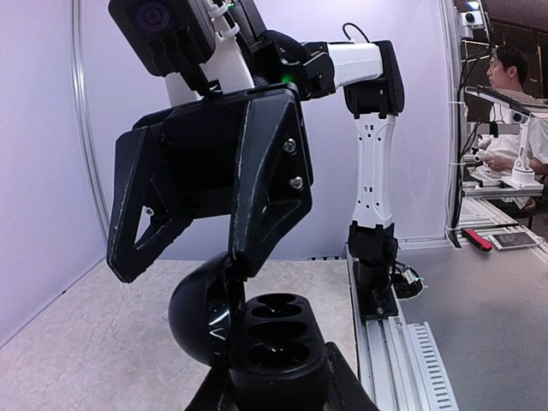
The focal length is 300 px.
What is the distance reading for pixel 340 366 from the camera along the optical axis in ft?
0.250

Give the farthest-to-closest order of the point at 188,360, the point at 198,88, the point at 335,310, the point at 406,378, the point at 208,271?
the point at 335,310
the point at 188,360
the point at 406,378
the point at 198,88
the point at 208,271

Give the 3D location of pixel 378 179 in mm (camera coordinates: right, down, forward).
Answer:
(169, -44, 473)

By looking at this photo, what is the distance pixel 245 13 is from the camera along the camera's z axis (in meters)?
0.210

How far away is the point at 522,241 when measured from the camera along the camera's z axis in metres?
0.628

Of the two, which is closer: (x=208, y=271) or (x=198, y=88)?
(x=208, y=271)

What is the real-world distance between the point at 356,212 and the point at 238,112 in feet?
1.321

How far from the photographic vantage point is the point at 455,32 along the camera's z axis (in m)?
0.557

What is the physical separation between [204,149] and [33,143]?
74.2 cm

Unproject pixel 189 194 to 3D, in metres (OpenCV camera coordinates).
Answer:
(-0.050, -0.007, 0.173)

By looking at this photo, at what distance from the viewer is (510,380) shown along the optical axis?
28.8cm

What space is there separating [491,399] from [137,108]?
3.221 feet

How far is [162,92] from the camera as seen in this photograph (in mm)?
729

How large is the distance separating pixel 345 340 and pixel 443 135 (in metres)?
0.541

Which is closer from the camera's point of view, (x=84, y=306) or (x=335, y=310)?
(x=335, y=310)

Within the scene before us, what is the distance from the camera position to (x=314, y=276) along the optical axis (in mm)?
658

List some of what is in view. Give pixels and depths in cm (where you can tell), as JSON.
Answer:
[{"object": "long grey counter", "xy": [480, 290], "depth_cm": 49.9}, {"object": "person", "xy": [515, 76]}]

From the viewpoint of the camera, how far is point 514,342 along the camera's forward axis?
35.0cm
